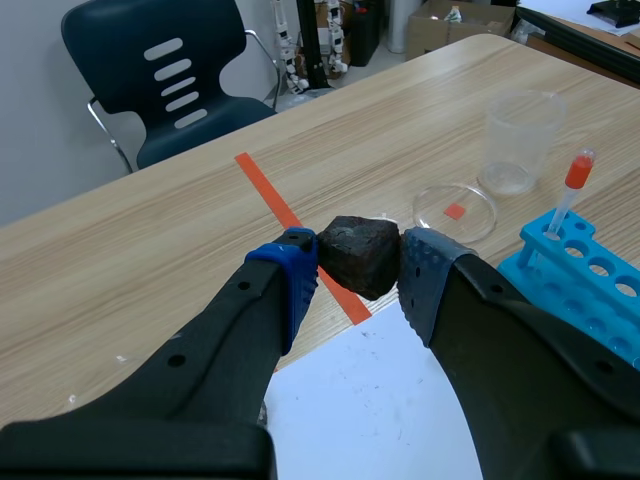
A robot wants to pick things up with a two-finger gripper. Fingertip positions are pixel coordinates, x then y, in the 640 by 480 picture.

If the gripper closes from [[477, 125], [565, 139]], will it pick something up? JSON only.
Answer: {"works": true}

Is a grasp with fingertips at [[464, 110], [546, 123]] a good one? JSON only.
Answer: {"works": false, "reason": "finger_hits_object"}

